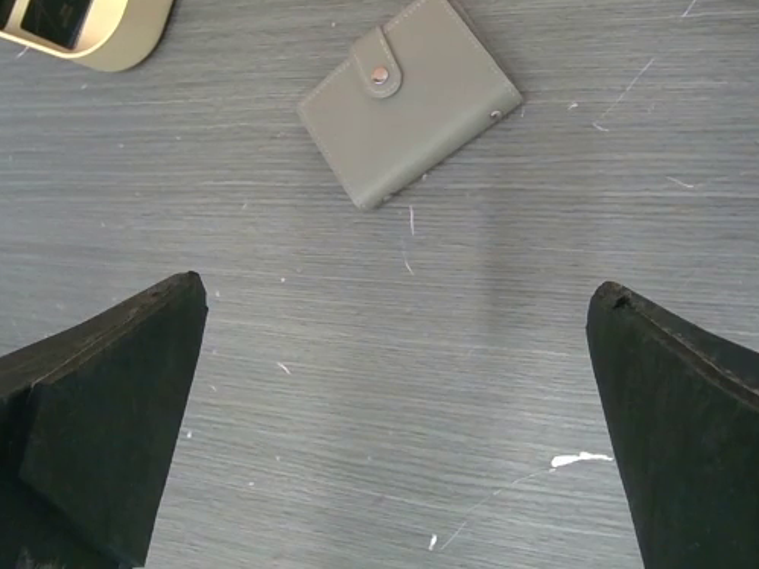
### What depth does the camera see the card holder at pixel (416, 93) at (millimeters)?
about 348 mm

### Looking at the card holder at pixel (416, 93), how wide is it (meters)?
about 0.102 m

